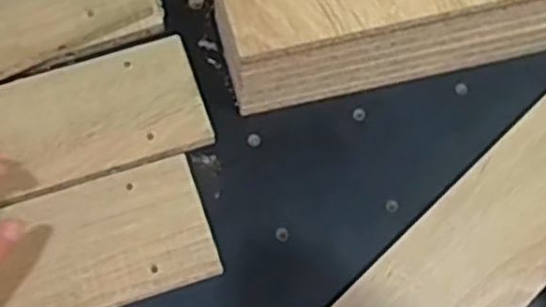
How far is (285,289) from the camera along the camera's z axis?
509 millimetres

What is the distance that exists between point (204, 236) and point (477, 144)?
211mm

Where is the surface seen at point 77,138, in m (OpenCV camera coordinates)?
(-0.146, -0.011, 0.539)

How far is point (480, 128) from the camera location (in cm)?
55.6

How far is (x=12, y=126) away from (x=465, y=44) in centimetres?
34.1

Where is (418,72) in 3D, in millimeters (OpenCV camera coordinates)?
(110, -62, 572)

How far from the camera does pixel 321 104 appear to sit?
0.569 meters

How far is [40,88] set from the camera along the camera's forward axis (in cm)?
55.5

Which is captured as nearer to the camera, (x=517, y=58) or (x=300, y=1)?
(x=300, y=1)

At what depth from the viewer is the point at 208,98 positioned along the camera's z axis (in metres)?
0.558

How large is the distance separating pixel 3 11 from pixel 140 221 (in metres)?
0.202

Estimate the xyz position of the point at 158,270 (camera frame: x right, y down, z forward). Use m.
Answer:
(-0.080, 0.082, 0.504)

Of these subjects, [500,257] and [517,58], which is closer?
[500,257]

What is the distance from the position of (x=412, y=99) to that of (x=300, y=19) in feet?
0.408

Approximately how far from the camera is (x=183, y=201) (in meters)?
0.520

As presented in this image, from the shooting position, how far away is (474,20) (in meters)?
0.523

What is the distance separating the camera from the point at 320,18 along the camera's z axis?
0.498 metres

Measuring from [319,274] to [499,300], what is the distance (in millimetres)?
123

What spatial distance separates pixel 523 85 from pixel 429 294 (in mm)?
182

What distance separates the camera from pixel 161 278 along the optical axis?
0.503 meters
